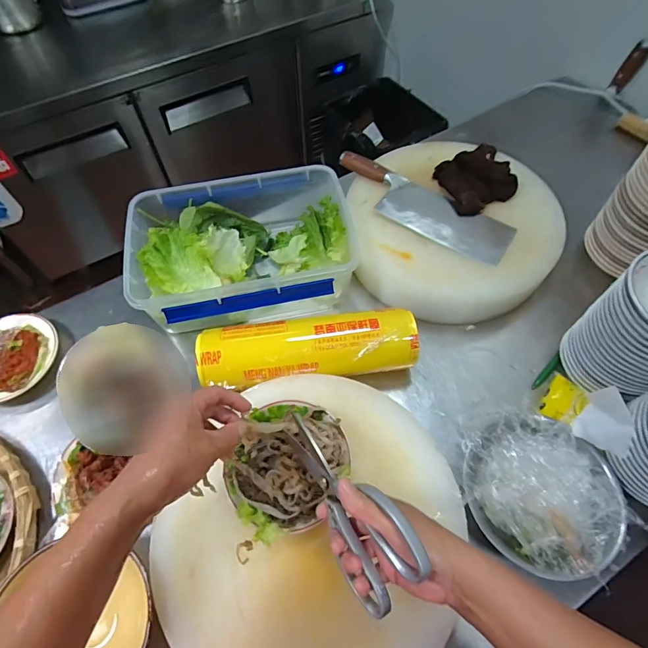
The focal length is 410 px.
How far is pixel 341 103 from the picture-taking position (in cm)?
132.8

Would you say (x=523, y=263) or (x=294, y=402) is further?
(x=523, y=263)

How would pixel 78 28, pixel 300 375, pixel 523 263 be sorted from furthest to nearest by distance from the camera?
pixel 78 28 → pixel 523 263 → pixel 300 375

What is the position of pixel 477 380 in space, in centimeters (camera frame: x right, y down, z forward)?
(23.4, 8.6, 61.8)

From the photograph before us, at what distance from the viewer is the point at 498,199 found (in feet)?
2.15

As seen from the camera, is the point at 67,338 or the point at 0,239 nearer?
the point at 67,338

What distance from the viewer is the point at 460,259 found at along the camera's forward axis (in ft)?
2.08

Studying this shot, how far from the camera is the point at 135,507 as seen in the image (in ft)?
0.95

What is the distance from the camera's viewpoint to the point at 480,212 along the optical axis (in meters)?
0.65

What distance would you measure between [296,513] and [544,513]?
29.4cm

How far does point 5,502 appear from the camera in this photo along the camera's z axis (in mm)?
513

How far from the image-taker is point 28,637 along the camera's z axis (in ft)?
0.75

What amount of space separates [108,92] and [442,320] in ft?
3.74

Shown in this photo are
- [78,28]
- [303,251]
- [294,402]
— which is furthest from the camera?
[78,28]

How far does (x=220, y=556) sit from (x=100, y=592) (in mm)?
204

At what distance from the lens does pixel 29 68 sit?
1.13 meters

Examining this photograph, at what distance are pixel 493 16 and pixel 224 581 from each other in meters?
1.25

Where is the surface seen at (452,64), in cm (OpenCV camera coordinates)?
(35.8, -72.1, 112.9)

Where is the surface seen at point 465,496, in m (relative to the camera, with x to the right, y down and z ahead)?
(0.171, 0.208, 0.489)

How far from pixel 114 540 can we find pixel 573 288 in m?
0.74

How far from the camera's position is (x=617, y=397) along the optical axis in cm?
47.3

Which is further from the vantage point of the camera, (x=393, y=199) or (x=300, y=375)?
(x=393, y=199)

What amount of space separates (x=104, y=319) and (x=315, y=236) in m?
0.38
